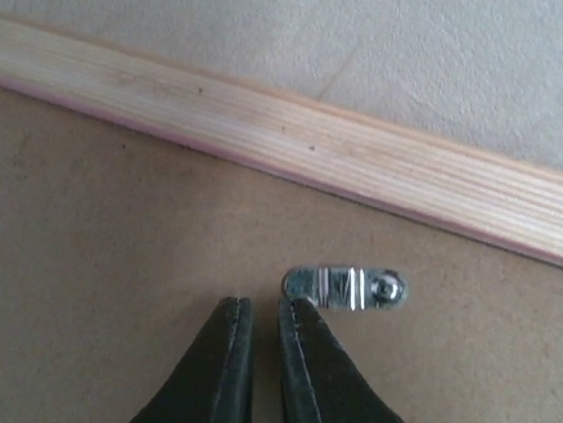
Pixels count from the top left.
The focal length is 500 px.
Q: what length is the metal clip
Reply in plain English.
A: In real life, the metal clip is about 1.0in long.
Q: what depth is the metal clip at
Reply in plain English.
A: Measured from the camera, the metal clip is 4.2in away.
